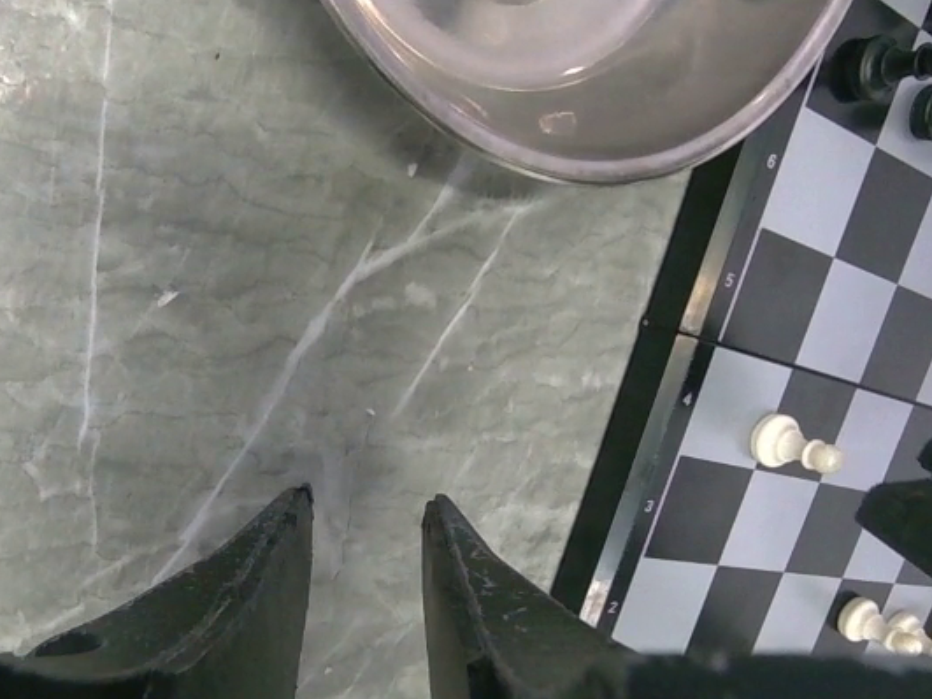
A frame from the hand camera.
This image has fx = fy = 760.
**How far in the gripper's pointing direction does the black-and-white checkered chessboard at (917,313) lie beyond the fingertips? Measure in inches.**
About 3.7 inches, forward only.

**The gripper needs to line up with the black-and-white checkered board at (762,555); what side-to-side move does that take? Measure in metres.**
0.122 metres right to line up with the black-and-white checkered board at (762,555).

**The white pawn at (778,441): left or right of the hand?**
Right, as far as I can tell.

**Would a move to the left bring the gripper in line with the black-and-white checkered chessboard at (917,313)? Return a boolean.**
False

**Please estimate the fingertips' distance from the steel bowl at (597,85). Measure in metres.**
Around 0.110 metres to the steel bowl at (597,85).

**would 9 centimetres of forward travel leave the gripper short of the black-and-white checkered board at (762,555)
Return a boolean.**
False

